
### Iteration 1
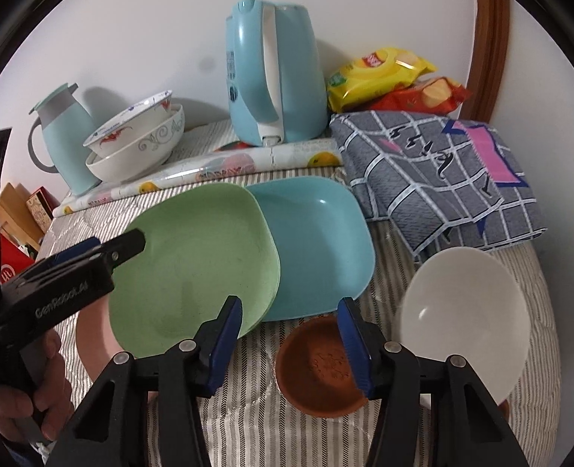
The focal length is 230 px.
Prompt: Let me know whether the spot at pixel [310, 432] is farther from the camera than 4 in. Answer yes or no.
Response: Yes.

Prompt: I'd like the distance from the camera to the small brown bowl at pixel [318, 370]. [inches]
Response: Approximately 5.8 in.

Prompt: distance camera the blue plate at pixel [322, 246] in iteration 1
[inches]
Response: Approximately 8.2 in.


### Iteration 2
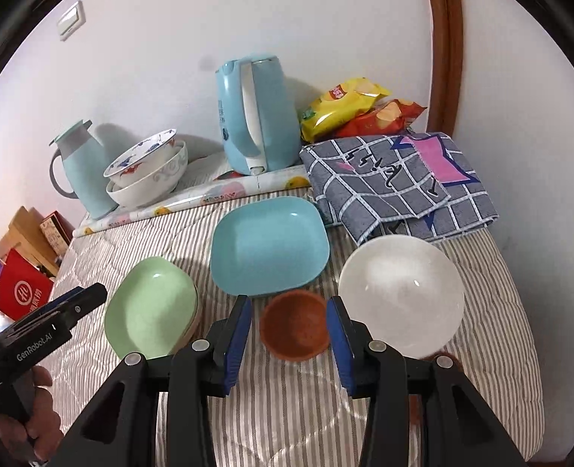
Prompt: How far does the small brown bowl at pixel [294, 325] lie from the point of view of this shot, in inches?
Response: Approximately 8.8 in.

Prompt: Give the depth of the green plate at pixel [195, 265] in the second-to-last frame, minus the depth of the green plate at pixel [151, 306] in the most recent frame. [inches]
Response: -3.1 in.


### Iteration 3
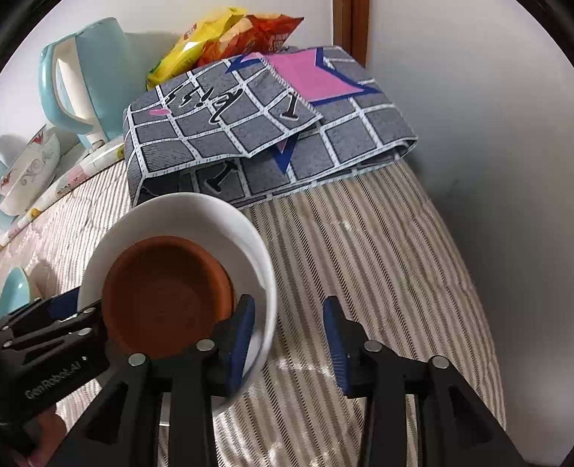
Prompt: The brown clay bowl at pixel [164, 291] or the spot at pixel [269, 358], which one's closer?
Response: The brown clay bowl at pixel [164, 291].

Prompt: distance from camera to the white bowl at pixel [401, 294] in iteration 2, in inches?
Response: Approximately 8.4 in.

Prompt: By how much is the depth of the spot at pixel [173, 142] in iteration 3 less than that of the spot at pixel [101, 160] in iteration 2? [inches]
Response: 9.2 in.

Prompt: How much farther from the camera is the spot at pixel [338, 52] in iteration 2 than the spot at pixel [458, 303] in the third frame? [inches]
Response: 8.9 in.

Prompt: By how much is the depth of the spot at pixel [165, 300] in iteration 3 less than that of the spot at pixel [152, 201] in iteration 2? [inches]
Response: 10.9 in.

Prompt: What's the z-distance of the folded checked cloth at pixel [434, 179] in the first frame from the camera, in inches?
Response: Approximately 7.8 in.

